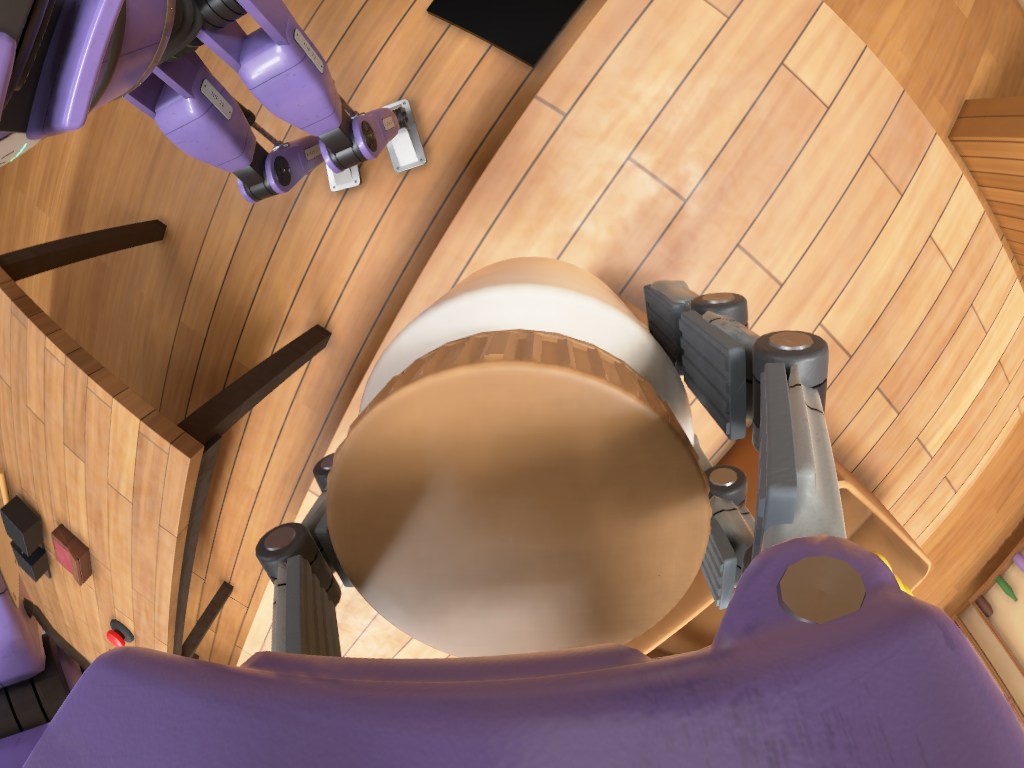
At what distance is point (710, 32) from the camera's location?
388 millimetres

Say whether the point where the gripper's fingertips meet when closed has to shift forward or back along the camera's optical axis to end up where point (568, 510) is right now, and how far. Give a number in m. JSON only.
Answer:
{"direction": "back", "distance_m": 0.065}

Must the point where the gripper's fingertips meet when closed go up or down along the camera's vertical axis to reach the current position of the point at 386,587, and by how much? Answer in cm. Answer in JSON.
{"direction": "down", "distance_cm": 2.7}

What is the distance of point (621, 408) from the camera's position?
0.074 metres

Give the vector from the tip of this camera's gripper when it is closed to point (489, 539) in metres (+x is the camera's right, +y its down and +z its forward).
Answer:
(-0.009, 0.013, -0.062)

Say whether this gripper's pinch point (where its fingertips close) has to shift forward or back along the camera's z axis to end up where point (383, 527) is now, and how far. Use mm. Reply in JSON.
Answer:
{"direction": "back", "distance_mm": 61}

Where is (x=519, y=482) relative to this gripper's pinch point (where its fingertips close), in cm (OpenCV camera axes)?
(-0.4, 0.1, -6.6)

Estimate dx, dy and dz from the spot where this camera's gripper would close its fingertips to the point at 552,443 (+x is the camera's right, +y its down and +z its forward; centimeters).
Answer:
(0.1, -0.6, -6.9)

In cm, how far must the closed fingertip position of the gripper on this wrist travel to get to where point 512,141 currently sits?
41.1

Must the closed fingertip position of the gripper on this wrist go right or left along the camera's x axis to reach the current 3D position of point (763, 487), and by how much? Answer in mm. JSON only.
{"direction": "right", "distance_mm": 23}

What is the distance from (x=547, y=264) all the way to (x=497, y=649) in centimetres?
11.5

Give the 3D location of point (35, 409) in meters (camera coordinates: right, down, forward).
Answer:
(-1.108, 0.059, 0.691)

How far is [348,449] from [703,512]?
6.6cm

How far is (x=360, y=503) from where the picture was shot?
84 mm

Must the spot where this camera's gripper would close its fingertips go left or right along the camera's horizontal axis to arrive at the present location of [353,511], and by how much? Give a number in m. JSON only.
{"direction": "left", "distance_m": 0.036}

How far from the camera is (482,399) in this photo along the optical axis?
0.245 ft

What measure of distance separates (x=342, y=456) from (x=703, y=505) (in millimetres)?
66

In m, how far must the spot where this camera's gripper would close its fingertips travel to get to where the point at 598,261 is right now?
0.395

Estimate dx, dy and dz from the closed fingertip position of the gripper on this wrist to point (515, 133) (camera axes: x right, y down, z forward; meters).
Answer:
(-0.002, -0.281, 0.304)

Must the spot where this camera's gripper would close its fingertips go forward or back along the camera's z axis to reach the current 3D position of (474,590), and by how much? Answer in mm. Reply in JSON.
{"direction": "back", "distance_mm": 56}
